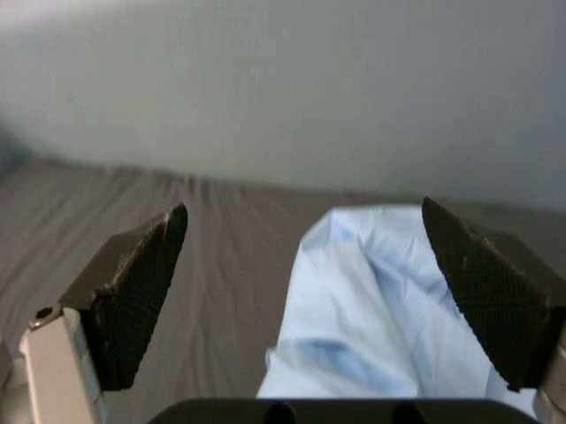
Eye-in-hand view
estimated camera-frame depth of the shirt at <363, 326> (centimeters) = 33.8
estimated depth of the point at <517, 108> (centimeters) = 41.6
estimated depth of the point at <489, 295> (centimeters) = 8.6
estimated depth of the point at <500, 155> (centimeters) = 46.6
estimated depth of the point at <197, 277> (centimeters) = 59.9
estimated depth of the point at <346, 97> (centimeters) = 50.5
